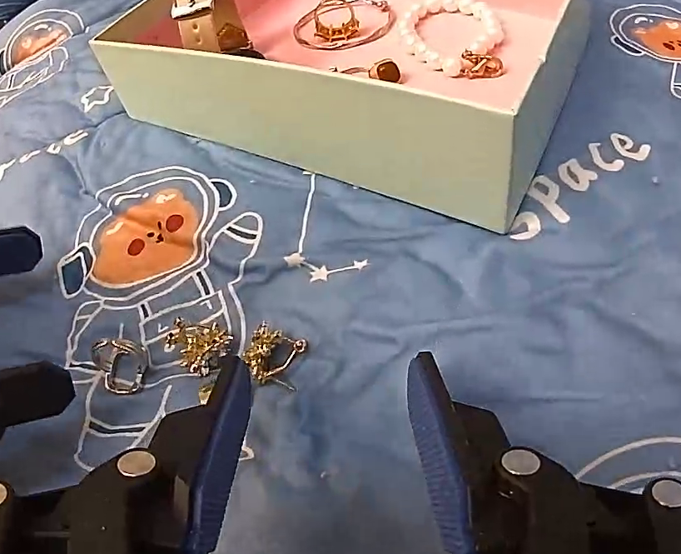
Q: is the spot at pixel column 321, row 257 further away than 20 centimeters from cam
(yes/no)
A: no
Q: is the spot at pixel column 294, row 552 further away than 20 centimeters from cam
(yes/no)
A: no
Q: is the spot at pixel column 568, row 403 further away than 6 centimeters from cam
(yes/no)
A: yes
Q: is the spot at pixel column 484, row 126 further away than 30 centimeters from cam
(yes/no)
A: no
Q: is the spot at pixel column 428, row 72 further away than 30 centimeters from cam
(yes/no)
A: no
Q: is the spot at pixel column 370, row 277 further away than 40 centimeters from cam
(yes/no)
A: no
